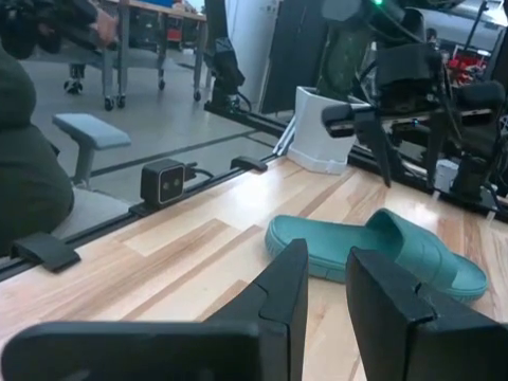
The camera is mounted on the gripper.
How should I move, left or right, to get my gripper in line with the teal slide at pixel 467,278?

right

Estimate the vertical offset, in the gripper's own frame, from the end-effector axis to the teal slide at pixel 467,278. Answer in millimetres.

down 176 millimetres

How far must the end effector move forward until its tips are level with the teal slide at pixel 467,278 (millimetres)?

239 millimetres

